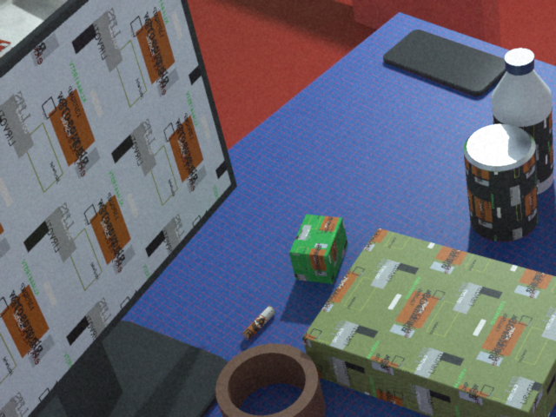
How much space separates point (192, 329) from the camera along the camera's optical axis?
1269 mm

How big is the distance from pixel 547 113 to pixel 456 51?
29.6cm

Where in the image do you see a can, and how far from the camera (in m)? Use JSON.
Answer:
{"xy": [501, 182], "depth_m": 1.219}

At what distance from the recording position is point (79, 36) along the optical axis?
100.2 cm

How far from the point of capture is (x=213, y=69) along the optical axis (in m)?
3.096

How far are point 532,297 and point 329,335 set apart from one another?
0.649 feet

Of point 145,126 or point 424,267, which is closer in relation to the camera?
point 145,126

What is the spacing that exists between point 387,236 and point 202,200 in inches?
7.71

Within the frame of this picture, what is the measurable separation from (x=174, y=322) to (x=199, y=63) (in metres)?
0.294

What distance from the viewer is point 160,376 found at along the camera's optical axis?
3.987ft

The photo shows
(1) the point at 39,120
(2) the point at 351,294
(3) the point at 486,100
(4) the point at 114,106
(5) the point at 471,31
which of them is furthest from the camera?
(5) the point at 471,31

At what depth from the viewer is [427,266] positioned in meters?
1.194

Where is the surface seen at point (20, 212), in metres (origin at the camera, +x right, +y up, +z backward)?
(-0.216, -0.003, -0.997)

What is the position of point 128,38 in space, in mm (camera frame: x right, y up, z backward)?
(-133, 151, -1057)

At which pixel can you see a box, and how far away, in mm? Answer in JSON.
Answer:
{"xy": [319, 248], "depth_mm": 1263}

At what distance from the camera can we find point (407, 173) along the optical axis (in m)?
1.391

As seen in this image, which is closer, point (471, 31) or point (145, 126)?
point (145, 126)

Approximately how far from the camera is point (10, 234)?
3.260ft

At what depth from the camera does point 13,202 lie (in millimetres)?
987
